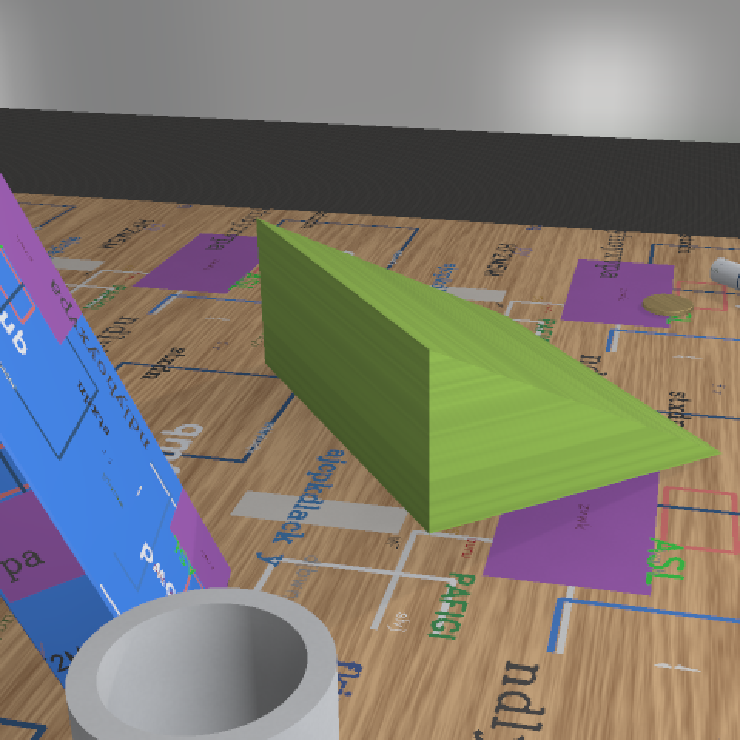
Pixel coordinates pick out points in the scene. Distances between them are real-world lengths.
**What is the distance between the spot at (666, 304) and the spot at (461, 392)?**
191 millimeters.

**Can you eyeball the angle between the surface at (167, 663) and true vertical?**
0 degrees.

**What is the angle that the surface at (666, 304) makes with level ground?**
1 degree.

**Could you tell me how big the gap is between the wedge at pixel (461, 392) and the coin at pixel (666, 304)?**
53 millimeters.

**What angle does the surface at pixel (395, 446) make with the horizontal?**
90 degrees.

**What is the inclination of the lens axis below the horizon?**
24 degrees.

